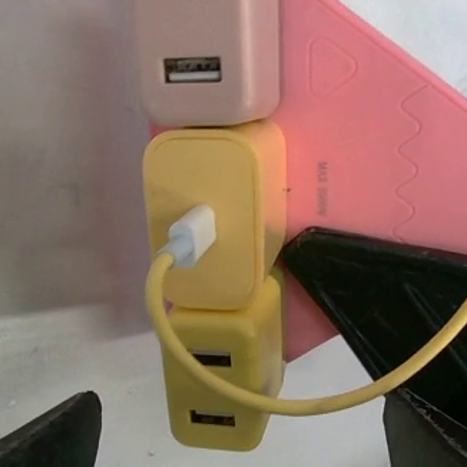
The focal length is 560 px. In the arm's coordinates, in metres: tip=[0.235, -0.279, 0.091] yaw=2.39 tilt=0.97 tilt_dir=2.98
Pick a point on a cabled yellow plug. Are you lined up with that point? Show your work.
Cabled yellow plug: pixel (222, 217)
Spot straight below the gripper: (243, 399)
Gap right in the picture ≈ -0.005 m
Gap up in the picture ≈ 0.050 m
Picture right, in the arm's axes = (cos(yaw), sin(yaw)) = (cos(2.39), sin(2.39)) = (-0.731, 0.683)
Picture up, in the arm's axes = (-sin(yaw), cos(yaw)) = (-0.683, -0.731)
Move = gap right × picture right + gap up × picture up = -0.005 × (-0.731, 0.683) + 0.050 × (-0.683, -0.731) = (-0.030, -0.040) m
Goal = tip + move = (0.235, -0.279) + (-0.030, -0.040) = (0.205, -0.319) m
Distance to move = √((-0.030)² + (-0.040)²) = 0.050 m
Lined up (within 0.02 m)? 0.050 ≥ 0.02, so no
